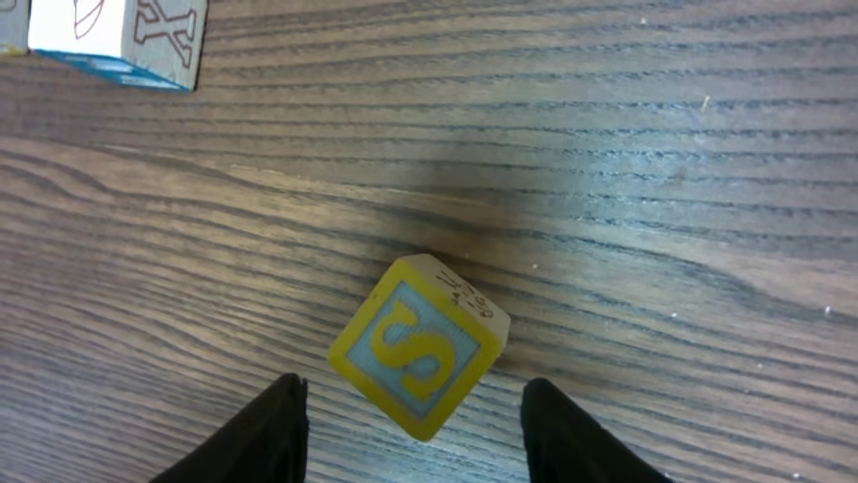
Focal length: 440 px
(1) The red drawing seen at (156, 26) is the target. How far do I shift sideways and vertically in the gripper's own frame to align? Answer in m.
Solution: left 0.075 / up 0.075
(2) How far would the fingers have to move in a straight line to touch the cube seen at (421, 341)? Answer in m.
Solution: 0.016
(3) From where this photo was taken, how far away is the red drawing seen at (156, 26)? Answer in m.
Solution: 0.120
